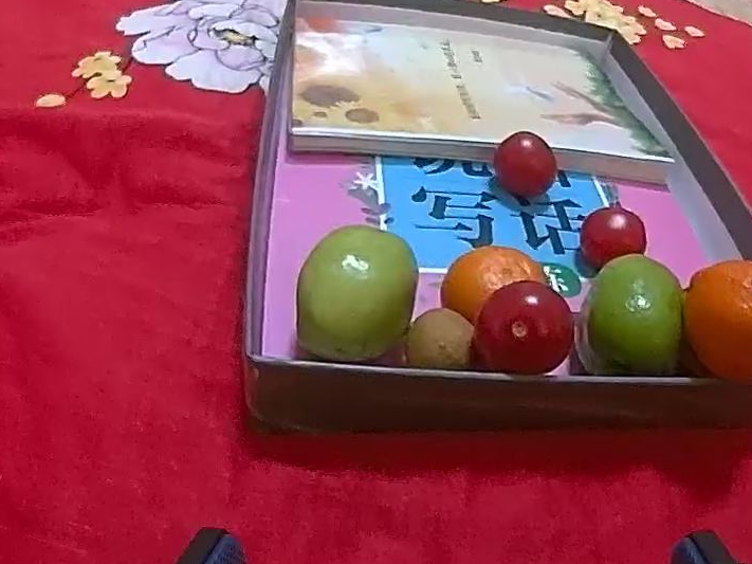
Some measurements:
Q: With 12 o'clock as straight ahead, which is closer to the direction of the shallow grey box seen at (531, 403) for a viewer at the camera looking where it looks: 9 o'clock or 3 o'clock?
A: 3 o'clock
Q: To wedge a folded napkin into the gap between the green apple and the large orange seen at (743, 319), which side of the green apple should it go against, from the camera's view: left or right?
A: right
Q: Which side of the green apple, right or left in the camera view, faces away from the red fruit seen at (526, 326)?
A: left
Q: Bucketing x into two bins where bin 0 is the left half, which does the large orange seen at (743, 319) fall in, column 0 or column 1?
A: column 1
